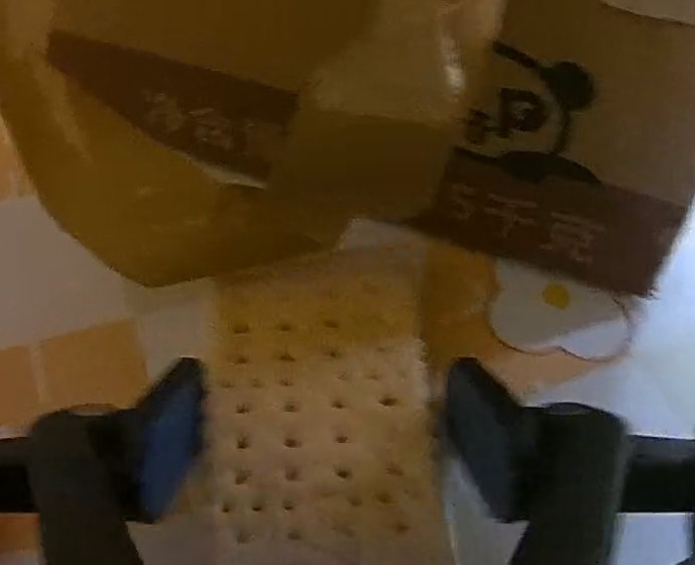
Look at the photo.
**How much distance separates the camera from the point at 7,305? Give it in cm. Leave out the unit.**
18.5

